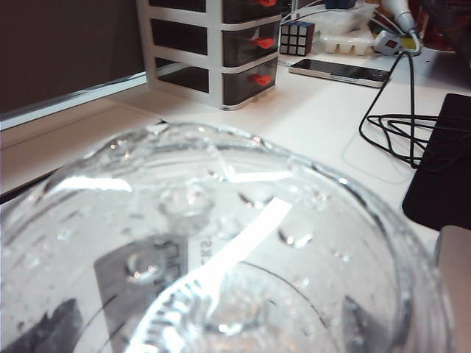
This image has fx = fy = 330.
[request] How much does the wrist need to advance for the fingertips to be even with the coffee cup at pixel column 213, row 249?
(A) 53 centimetres
(B) 12 centimetres
(C) 25 centimetres
(D) 113 centimetres
[reply] B
